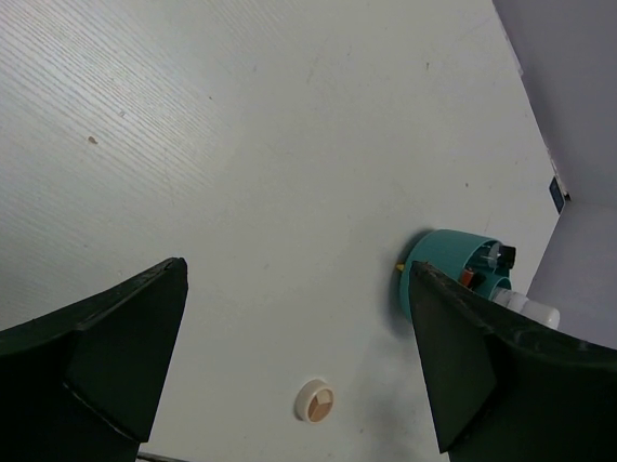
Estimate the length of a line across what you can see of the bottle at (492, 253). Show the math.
Real size ≈ 3.3 cm
Opposite edges: (490, 268), (494, 242)
Size in pixels = √((494 − 490)² + (268 − 242)²) = 26 px
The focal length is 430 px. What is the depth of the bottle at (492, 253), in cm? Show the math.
Depth = focal length × real size / size in pixels = 430 × 3.3 / 26 = 54.6 cm
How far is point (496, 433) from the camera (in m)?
0.078
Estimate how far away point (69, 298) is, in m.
0.319
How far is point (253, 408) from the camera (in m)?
0.458
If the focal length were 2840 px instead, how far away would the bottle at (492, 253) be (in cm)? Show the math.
Depth = focal length × real size / size in pixels = 2840 × 3.3 / 26 = 360.5 cm
